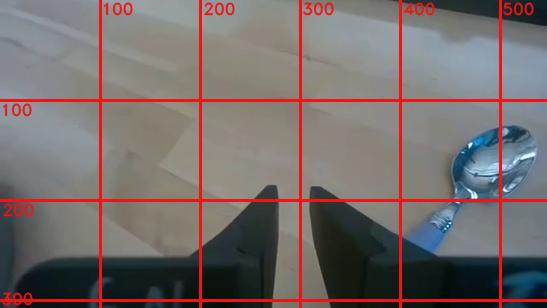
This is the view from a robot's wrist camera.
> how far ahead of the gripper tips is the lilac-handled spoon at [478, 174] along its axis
4.9 cm or so.
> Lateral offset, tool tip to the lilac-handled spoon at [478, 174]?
10.7 cm right to line up with the lilac-handled spoon at [478, 174].
